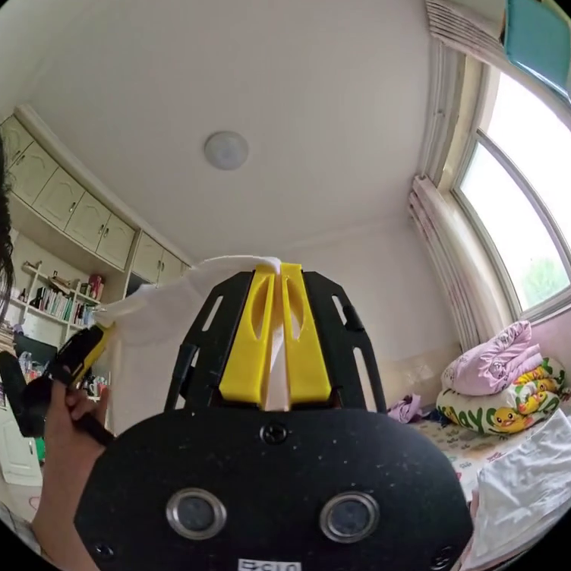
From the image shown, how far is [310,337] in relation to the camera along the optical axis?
0.255 feet

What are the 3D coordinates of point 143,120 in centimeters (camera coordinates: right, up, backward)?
(-108.3, 123.7, -110.1)

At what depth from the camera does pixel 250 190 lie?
6.492ft

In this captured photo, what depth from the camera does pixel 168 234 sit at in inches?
92.66

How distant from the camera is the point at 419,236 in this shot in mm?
2494

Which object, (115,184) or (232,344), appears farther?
(115,184)

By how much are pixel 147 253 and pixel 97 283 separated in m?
0.719

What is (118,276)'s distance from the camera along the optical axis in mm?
1969

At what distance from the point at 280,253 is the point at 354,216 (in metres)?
1.124

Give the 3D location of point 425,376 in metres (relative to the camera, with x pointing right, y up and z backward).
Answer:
(1.576, -1.047, -2.007)

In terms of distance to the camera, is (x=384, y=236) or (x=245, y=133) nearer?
(x=245, y=133)

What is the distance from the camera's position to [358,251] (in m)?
2.682

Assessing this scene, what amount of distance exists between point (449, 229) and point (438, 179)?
635mm

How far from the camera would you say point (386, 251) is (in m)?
2.580

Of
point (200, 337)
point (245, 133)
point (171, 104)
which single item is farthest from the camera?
point (245, 133)

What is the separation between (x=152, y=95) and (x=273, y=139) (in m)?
1.021

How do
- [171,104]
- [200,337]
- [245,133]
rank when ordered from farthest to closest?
[245,133]
[171,104]
[200,337]

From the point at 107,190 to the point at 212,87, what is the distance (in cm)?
146.5

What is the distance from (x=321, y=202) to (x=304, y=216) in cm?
28.5

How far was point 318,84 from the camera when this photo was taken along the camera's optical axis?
3.620 ft

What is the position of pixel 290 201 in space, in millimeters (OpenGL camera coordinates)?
(55, 899, -2191)

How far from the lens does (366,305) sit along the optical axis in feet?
8.069

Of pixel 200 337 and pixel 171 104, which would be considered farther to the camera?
pixel 171 104
